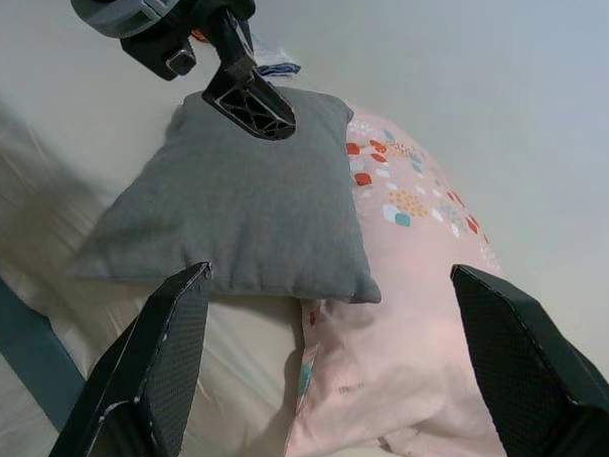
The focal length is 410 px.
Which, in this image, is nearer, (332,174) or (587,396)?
(587,396)

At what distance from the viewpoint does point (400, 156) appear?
68.7 centimetres

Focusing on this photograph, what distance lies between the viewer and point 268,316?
45.6 centimetres

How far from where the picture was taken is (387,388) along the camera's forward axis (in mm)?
388

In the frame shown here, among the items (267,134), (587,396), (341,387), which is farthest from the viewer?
(341,387)

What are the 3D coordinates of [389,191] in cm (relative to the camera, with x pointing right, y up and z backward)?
(11.8, 5.2, -57.2)

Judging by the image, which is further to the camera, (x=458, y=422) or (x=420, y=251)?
(x=420, y=251)

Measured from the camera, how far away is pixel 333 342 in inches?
15.87

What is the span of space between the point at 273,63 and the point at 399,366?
2.981 ft

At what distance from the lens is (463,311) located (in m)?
0.10

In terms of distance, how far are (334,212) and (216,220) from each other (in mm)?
121

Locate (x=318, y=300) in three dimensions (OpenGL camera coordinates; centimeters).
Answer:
(1.5, -7.5, -43.0)

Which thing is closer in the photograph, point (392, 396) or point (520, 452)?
point (520, 452)

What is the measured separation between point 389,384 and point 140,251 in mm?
268

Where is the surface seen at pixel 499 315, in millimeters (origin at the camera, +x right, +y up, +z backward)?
(42, -18, -87)

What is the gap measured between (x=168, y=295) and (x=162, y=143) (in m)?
0.59

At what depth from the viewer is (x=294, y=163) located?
18.20 inches

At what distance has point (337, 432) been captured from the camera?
1.207ft

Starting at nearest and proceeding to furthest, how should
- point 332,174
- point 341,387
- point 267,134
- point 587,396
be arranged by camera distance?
point 587,396 < point 267,134 < point 341,387 < point 332,174

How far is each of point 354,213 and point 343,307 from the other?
101 millimetres

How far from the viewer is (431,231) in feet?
1.79

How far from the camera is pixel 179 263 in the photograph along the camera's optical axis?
0.38 meters

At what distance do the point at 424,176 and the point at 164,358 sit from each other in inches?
25.30
